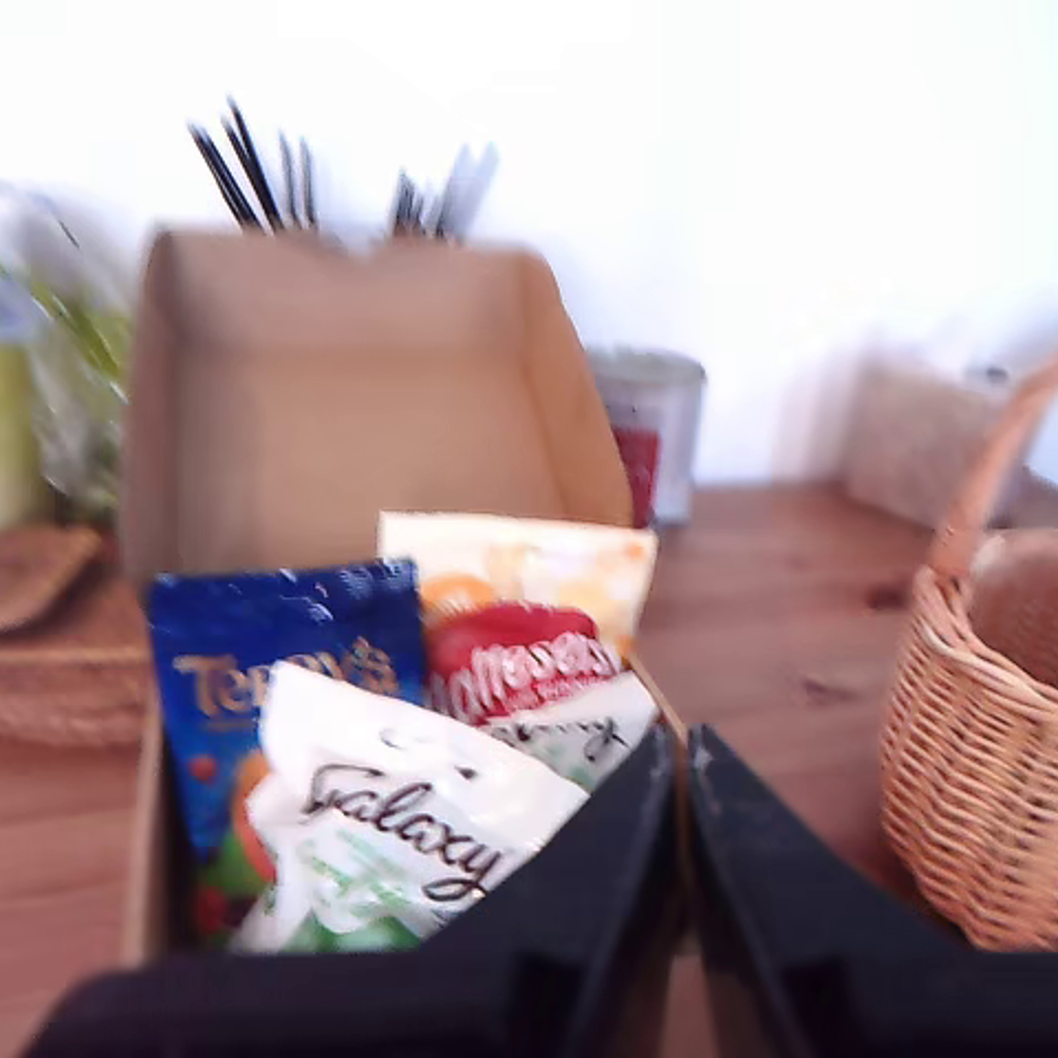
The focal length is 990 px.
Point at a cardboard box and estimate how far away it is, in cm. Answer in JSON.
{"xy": [318, 386], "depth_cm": 53.1}
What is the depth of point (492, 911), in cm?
8.5
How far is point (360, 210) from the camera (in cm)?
66.1
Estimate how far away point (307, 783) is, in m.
0.318
